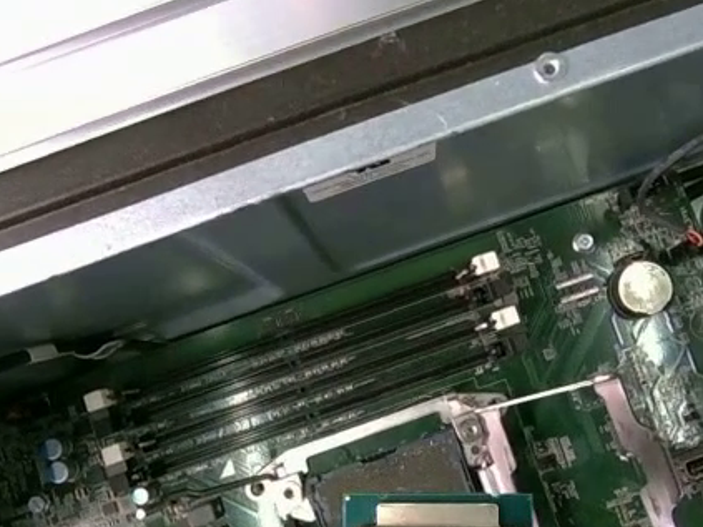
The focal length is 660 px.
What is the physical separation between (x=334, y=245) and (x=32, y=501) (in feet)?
0.52

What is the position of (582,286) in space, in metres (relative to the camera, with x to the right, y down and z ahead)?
(0.087, 0.009, 0.243)

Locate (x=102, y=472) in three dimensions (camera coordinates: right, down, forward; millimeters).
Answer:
(-95, 80, 250)

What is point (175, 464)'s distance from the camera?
9.64 inches

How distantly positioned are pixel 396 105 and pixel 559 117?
0.06 m

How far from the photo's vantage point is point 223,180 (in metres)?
0.11

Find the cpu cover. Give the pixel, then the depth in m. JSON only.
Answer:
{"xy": [650, 456], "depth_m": 0.229}

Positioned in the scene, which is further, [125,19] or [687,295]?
[125,19]

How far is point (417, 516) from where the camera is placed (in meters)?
0.15

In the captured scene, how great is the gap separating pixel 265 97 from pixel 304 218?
0.06m

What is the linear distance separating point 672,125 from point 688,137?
0.093 feet

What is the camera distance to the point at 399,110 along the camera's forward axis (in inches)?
4.13

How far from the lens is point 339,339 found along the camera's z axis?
247 millimetres

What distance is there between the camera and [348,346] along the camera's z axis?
0.807 ft

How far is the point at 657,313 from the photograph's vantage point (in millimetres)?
239

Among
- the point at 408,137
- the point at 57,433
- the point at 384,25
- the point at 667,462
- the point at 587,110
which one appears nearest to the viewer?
the point at 408,137

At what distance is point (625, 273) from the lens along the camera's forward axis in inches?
9.37

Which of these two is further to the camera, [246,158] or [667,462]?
[667,462]
